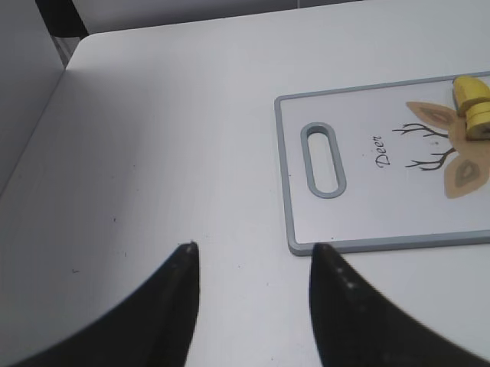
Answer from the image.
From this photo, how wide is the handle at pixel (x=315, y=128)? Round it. 4 centimetres
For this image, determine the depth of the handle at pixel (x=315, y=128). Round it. Approximately 45 centimetres.
